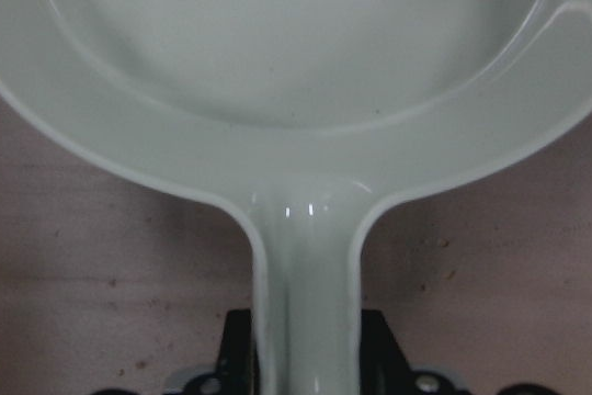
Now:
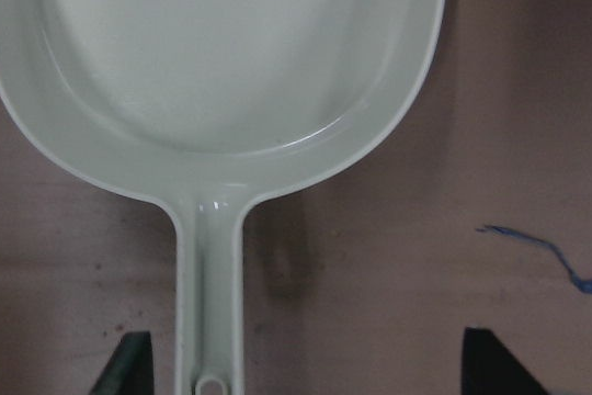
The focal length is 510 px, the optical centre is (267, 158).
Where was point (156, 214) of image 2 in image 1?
[195, 212]
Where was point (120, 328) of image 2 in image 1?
[142, 365]
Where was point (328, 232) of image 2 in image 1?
[435, 239]
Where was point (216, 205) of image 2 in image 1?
[311, 210]
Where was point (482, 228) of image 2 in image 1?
out of view
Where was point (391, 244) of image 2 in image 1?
[522, 257]
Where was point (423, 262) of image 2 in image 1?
[563, 282]
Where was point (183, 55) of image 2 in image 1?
out of view
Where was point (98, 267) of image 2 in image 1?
[111, 282]
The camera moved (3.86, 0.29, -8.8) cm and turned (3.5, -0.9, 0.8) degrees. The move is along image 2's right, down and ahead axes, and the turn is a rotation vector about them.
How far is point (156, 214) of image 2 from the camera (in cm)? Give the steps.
Same point in image 1: (195, 212)
Lens distortion: small
With the camera's turn undone = (195, 212) rotated by (-3.5, 0.9, -0.8) degrees = (204, 245)
Disparity in x = 204 - 156 = 48 px
Pixels from centre = 204 - 267 = -63 px
Depth = (focal length · move right - pixels from centre · move ahead) / disparity = (510 · 3.86 - (-63) · (-8.8)) / 48 = (1968.6 - 554.4) / 48 = 1414.2 / 48 = 29.5 cm
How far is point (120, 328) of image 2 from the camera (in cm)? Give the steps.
Same point in image 1: (142, 365)
Lens distortion: small
With the camera's turn undone = (142, 365) rotated by (-3.5, 0.9, -0.8) degrees = (150, 403)
Disparity in y = 403 - 328 = 75 px
Pixels from centre = 403 - 158 = 245 px
Depth = (focal length · move down - pixels from centre · move ahead) / disparity = (510 · 0.29 - 245 · (-8.8)) / 75 = (147.9 - (-2156)) / 75 = 2303.9 / 75 = 30.7 cm
